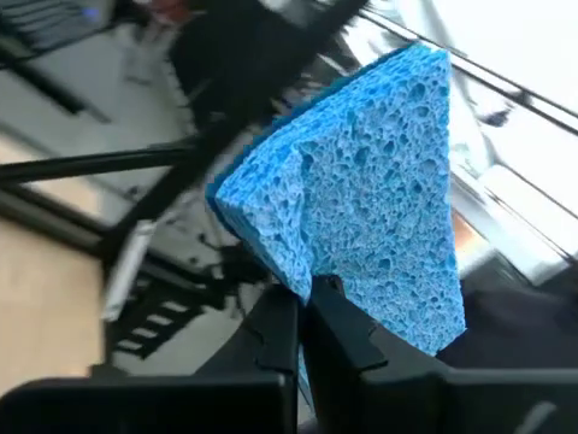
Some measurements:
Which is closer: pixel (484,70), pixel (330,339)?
pixel (330,339)

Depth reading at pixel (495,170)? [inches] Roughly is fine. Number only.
135

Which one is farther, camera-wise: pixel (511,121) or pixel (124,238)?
pixel (511,121)

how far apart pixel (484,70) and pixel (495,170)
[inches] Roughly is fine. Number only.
33

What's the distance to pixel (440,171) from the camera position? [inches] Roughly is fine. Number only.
5

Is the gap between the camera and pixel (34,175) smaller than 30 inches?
yes

